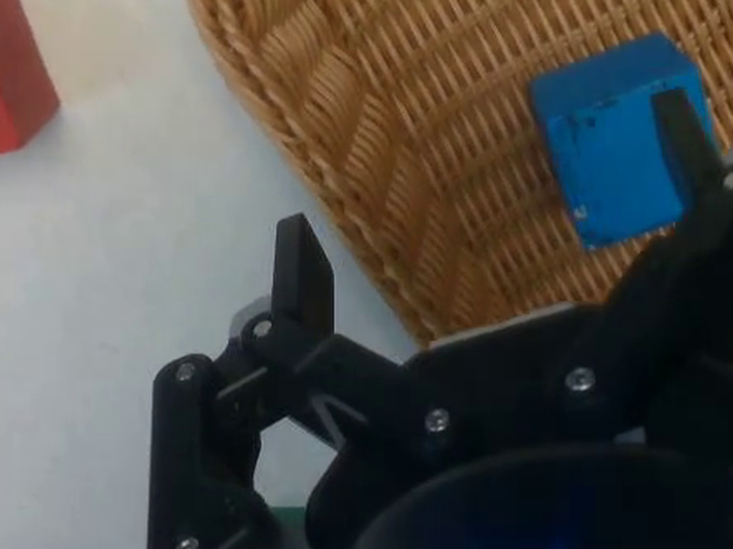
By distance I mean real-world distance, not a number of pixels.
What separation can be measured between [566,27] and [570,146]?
0.194ft

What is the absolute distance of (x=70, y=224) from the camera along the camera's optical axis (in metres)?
0.420

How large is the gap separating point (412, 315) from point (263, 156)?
0.314 feet

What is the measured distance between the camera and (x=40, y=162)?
1.339 ft

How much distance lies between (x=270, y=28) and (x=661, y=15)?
0.141m

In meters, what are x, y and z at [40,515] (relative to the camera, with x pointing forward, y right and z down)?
(0.489, -0.159, 0.118)

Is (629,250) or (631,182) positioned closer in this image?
(631,182)

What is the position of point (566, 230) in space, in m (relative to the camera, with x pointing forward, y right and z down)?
(0.402, 0.080, -0.017)

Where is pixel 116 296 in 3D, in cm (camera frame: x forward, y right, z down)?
(43.5, -10.8, 1.0)

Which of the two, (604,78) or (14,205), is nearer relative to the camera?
(604,78)

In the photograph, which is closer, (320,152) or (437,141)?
(320,152)

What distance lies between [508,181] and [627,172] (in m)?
0.067

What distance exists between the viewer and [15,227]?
0.421 meters

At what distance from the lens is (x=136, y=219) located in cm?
41.9

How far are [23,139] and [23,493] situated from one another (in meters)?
0.204

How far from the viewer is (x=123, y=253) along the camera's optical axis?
42.6cm

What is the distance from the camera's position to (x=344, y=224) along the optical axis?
1.135ft

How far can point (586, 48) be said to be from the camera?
373mm

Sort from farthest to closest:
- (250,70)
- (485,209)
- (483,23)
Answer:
(485,209), (483,23), (250,70)

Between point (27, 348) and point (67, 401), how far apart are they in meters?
0.031

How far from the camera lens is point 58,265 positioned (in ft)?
1.406

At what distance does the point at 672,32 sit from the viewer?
371mm

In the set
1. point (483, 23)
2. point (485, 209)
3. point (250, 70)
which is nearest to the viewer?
point (250, 70)
